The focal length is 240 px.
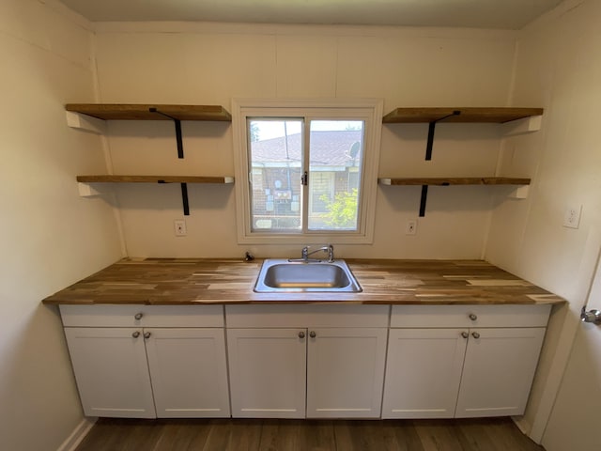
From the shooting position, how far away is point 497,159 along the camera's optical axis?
1.72m

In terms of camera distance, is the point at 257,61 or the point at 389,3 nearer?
the point at 389,3

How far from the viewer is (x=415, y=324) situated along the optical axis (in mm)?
1331

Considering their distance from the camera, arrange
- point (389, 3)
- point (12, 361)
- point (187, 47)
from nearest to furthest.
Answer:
point (12, 361)
point (389, 3)
point (187, 47)

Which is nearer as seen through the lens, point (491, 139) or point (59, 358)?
point (59, 358)

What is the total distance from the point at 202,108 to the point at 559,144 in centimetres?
196

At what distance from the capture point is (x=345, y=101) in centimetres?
161

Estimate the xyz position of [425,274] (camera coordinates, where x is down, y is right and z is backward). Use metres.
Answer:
(0.32, 0.82, -1.60)

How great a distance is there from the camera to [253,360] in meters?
1.37

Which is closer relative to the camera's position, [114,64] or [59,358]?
[59,358]

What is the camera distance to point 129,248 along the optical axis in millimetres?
1825

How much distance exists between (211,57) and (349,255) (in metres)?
1.64

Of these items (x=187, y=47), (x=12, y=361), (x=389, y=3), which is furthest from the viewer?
(x=187, y=47)

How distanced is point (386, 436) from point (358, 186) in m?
1.57

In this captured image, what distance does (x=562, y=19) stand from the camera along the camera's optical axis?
4.24 ft

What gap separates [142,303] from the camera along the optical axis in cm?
125

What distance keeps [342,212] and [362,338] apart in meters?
0.86

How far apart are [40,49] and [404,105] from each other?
2.04 meters

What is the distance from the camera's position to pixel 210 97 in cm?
162

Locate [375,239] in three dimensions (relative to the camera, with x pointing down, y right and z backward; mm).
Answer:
(103, 562, -1835)

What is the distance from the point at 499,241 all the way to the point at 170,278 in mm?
2228

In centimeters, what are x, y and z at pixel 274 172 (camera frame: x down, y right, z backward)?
(-38, -19, -175)

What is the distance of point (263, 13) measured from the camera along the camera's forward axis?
142 centimetres
